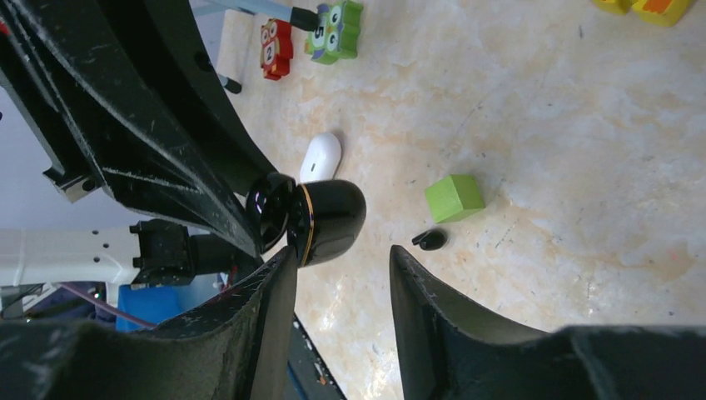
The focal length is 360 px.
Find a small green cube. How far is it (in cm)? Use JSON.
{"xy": [454, 199], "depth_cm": 22.9}
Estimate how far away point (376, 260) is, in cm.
32.5
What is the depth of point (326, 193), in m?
0.15
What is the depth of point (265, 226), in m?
0.15
